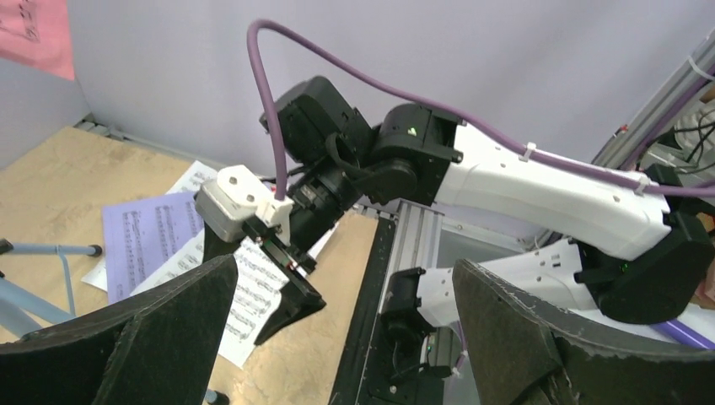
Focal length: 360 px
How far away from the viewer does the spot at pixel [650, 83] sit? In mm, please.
505 millimetres
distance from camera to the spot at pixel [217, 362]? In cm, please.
52.2 centimetres
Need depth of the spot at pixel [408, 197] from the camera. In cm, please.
32.2 centimetres
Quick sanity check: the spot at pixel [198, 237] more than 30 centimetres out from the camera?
yes
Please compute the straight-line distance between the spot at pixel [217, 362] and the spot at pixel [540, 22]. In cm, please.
65.3 centimetres
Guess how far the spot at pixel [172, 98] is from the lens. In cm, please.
74.0 centimetres
